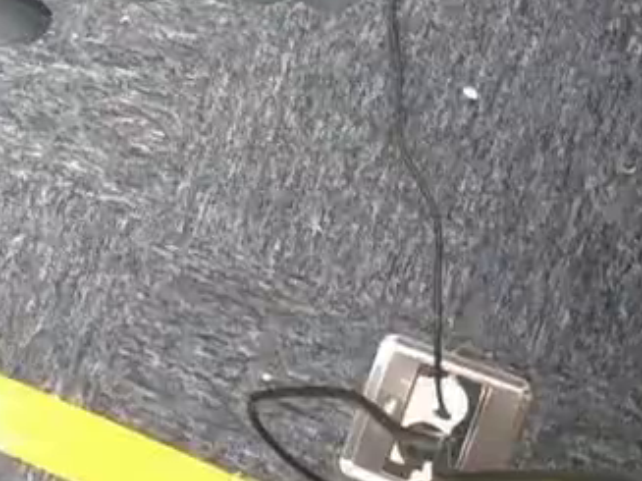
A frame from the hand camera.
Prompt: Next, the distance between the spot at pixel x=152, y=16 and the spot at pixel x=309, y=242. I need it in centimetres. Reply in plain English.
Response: From the spot at pixel x=152, y=16 to the spot at pixel x=309, y=242 it is 22.9 centimeters.

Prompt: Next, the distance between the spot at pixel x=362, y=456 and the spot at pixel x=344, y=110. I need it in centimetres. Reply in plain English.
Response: From the spot at pixel x=362, y=456 to the spot at pixel x=344, y=110 it is 27.1 centimeters.

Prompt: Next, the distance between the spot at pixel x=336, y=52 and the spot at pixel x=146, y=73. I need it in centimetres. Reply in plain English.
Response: From the spot at pixel x=336, y=52 to the spot at pixel x=146, y=73 it is 15.6 centimeters.

